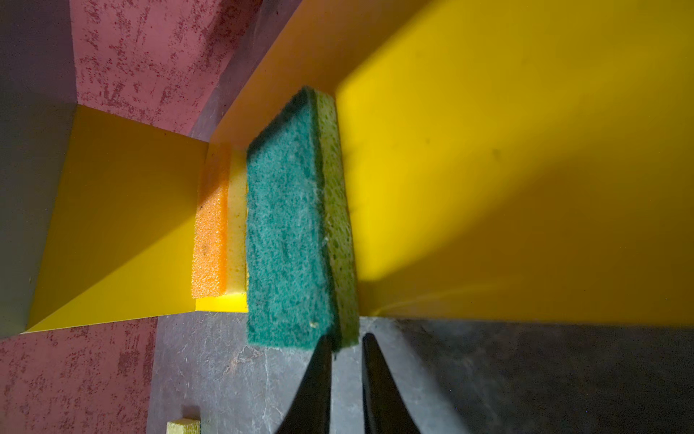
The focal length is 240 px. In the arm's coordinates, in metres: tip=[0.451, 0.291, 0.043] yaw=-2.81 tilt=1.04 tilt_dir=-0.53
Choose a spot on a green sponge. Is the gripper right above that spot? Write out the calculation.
Green sponge: pixel (300, 254)
Where the gripper would land: (339, 349)
Offset right in the picture ≈ -0.015 m
Offset up in the picture ≈ 0.035 m
Picture right, in the arm's axes = (cos(yaw), sin(yaw)) = (cos(-2.81), sin(-2.81)) = (-0.946, -0.326)
Picture up, in the arm's axes = (-sin(yaw), cos(yaw)) = (0.326, -0.946)
Move = offset right × picture right + offset up × picture up = -0.015 × (-0.946, -0.326) + 0.035 × (0.326, -0.946) = (0.026, -0.028) m
Target = tip + move = (0.451, 0.291) + (0.026, -0.028) = (0.477, 0.263) m
Length of the move = √(0.026² + (-0.028)²) = 0.038 m
Lined up (within 0.02 m)? 0.038 ≥ 0.02, so no
